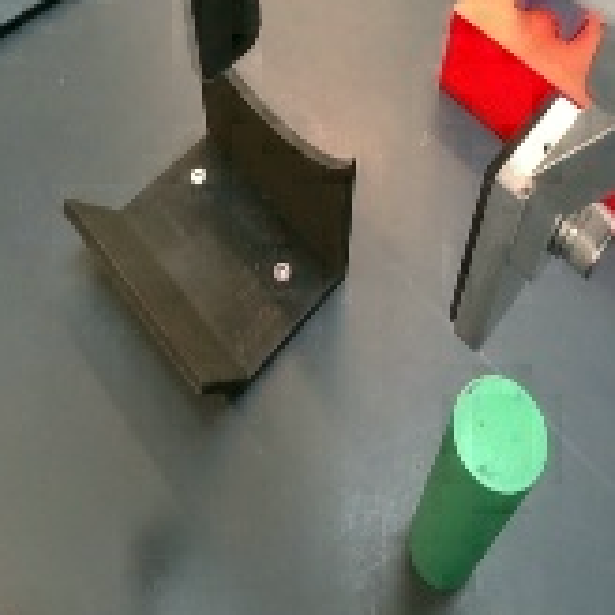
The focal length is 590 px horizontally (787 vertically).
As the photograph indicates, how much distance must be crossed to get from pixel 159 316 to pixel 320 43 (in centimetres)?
22.0

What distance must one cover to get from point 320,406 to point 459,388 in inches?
2.98

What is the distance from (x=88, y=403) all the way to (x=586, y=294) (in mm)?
286

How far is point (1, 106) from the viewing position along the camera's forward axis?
0.401 m

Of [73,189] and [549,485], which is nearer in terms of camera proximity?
[549,485]

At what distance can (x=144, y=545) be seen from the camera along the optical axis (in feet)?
0.929

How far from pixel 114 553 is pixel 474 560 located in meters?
0.165

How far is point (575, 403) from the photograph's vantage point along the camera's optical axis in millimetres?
314

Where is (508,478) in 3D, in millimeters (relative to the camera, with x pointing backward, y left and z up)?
(-193, -66, -42)

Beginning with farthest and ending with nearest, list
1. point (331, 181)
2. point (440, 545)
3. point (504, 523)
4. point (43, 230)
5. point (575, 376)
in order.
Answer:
point (43, 230), point (575, 376), point (331, 181), point (440, 545), point (504, 523)

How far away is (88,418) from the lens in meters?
0.309

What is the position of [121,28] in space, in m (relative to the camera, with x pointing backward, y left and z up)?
(-0.435, 0.140, 0.159)

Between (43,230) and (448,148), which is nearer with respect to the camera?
(43,230)

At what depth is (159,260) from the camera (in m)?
0.341

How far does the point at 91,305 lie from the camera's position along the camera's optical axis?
33.7 cm

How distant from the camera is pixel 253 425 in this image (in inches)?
12.14

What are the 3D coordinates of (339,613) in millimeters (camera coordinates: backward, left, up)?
(-272, -15, -105)

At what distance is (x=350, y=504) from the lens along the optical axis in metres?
0.292

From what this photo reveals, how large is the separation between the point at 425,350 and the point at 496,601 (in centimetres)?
10.2

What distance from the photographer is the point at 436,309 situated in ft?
1.106

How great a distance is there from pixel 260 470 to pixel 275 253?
9.7cm

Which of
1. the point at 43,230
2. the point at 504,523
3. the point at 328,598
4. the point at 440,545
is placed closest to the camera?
the point at 504,523

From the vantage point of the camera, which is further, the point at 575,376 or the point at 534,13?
the point at 534,13
